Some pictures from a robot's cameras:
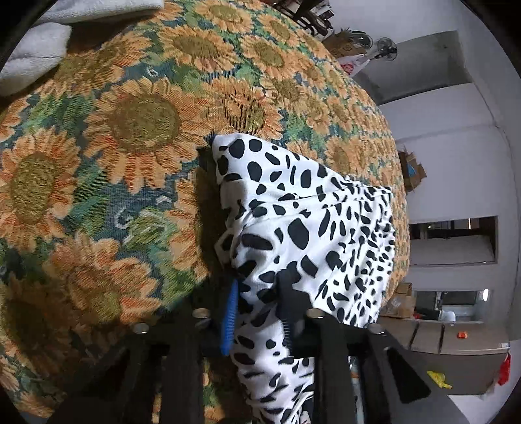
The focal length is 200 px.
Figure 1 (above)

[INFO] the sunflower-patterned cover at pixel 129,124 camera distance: 8.4 cm
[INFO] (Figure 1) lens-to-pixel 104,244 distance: 7.7 cm
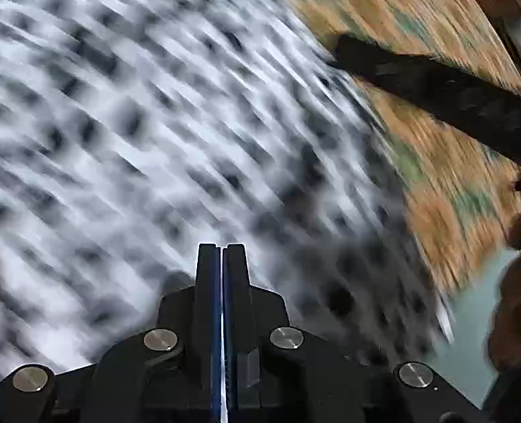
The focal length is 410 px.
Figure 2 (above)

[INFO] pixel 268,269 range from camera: 17.4 cm
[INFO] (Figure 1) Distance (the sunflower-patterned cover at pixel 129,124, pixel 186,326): 10.5 cm
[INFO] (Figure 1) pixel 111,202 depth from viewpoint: 8.0 cm
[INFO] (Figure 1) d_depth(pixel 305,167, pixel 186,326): 6.6 cm
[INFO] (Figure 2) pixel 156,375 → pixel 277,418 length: 2.4 cm
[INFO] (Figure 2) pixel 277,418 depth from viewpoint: 7.3 cm
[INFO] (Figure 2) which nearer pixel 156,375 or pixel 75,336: pixel 156,375
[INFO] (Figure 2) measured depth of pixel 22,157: 12.7 cm
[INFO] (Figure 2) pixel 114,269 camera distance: 13.6 cm
